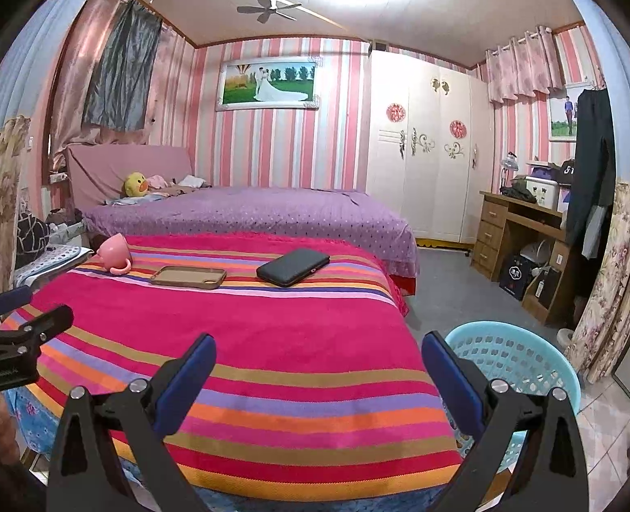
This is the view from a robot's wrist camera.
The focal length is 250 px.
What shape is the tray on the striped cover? Rectangular with rounded corners
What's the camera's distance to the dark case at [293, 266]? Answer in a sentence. I'd estimate 0.48 m.
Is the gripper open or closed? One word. Open
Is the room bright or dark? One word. Bright
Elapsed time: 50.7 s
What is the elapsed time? The elapsed time is 50.7 s.
